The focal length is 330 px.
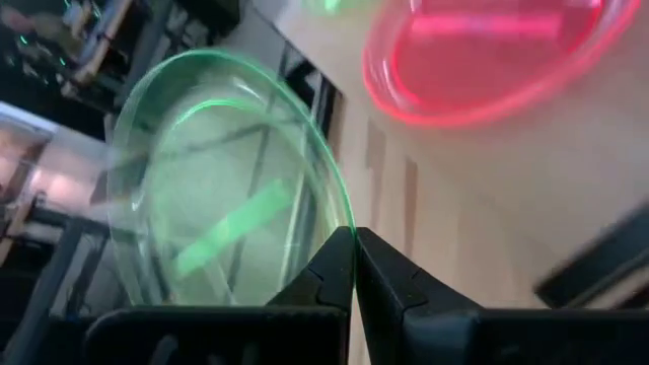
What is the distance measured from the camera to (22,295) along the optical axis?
2.541 m

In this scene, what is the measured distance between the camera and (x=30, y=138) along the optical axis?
2912 mm

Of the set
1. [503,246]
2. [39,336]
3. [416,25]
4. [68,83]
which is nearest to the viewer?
[416,25]

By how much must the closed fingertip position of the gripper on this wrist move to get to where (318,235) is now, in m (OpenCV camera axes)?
(-0.013, 0.001, 0.021)

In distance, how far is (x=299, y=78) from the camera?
53.4 centimetres

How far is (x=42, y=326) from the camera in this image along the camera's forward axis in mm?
2231

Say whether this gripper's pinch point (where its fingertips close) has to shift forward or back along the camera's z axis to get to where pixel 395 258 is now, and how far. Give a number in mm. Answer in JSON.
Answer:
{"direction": "back", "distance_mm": 30}

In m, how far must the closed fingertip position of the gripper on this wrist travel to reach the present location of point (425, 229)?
0.253

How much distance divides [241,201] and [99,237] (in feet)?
11.365

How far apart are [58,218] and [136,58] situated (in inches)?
61.92

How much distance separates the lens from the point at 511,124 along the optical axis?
0.573ft

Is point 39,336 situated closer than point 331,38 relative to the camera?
No

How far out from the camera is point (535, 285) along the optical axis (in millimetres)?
265

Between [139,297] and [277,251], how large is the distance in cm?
8.3

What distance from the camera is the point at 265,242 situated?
0.142 m

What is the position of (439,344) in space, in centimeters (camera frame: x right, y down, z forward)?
(1.6, 2.2, 4.5)

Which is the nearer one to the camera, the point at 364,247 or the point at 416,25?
the point at 364,247

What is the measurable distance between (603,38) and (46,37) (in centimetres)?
374.7

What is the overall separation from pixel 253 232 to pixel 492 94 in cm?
14.9

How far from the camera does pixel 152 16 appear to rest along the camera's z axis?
298.5 centimetres

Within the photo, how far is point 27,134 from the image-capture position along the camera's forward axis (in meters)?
2.903

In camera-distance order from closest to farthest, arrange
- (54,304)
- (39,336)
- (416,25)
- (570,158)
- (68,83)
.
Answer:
(570,158), (416,25), (39,336), (54,304), (68,83)

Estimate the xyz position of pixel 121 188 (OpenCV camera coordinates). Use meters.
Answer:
(-0.107, 0.001, 0.170)

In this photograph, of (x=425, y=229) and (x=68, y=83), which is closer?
(x=425, y=229)

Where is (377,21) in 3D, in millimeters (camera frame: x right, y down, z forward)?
(41, -130, 260)

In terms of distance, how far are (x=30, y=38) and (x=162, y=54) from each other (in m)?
0.975

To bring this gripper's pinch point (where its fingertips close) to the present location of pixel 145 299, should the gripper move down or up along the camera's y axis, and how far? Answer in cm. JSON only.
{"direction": "down", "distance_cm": 3.9}
